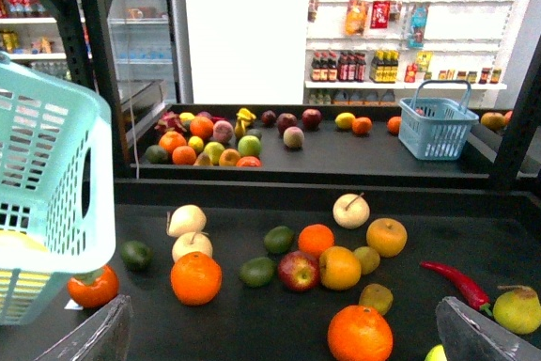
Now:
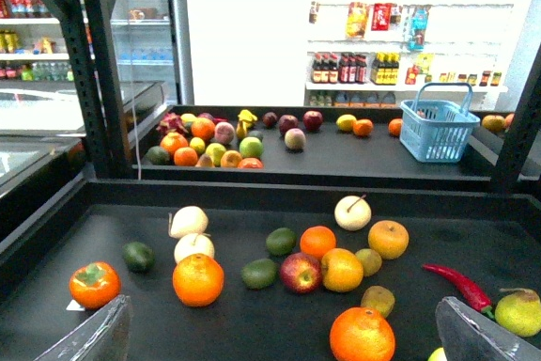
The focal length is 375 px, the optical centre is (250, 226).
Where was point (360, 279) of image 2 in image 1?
[358, 277]
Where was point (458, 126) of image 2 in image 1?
[457, 123]
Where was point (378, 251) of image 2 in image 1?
[376, 249]
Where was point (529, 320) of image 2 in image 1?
[527, 317]
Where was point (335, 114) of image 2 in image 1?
[334, 112]
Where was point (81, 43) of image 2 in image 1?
[78, 42]
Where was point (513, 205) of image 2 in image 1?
[511, 202]
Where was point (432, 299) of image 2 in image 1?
[431, 297]
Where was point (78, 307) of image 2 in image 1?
[76, 307]
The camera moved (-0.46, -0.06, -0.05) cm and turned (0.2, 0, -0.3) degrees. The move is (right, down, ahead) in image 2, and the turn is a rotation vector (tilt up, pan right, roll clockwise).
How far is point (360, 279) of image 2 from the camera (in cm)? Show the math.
Match in image 1: (358, 277)
Lens distortion: small
Without the rotation = (358, 277) rotated by (-0.2, 0, 0.3) degrees = (358, 279)
Disparity in x = 358 - 360 = -2 px, too small to triangulate
Depth by eye ~ 73.7 cm
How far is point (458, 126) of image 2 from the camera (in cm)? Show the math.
Match in image 1: (457, 123)
Lens distortion: small
Without the rotation = (457, 123) rotated by (-0.2, 0, 0.3) degrees = (457, 125)
Disparity in x = 457 - 458 = -1 px, too small to triangulate
Depth by eye ~ 134.4 cm
